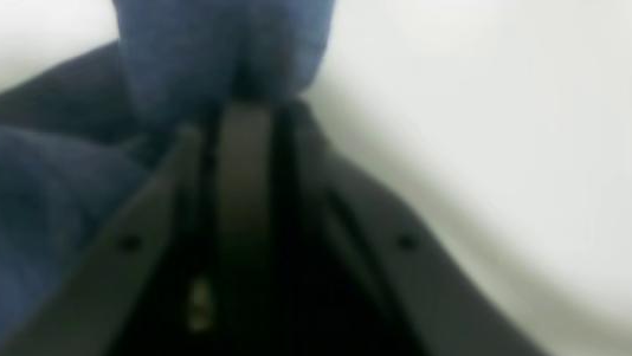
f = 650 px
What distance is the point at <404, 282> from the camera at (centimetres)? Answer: 7.7cm
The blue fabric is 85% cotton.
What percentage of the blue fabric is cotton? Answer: The blue fabric is 85% cotton.
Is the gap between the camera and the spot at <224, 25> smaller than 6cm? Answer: no
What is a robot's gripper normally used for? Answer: Grasping and holding objects.
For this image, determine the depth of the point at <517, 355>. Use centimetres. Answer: 6.7cm
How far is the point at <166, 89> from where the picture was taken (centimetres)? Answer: 12.4cm
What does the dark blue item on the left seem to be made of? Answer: It seems to be made of soft fabric.
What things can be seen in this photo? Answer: There is some dark blue fabric, a blurry dark shape that may be part of a gripper, and a plain white surface.
